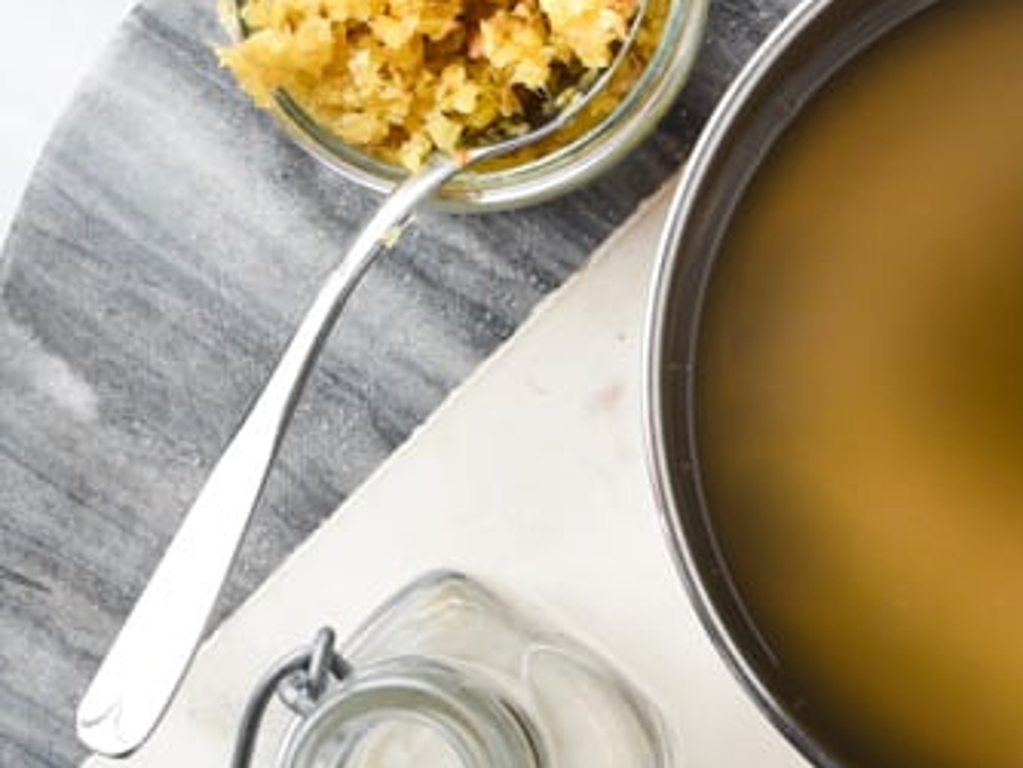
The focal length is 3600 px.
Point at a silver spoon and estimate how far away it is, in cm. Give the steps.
Location: (231, 506)
Edges: (96, 751), (439, 157)
Size in pixels = sqrt((439 - 96)^2 + (751 - 157)^2) = 686 px
Actual size: about 12.0 cm
Distance from the camera = focal length * actual size / size in pixels = 3600 * 12.0 / 686 = 63.0 cm
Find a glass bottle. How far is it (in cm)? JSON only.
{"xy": [464, 766], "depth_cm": 66.3}
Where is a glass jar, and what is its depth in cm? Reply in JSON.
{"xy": [586, 108], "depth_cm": 64.4}
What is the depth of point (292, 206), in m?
0.680
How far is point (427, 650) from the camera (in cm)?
67.1
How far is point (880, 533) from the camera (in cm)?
56.4
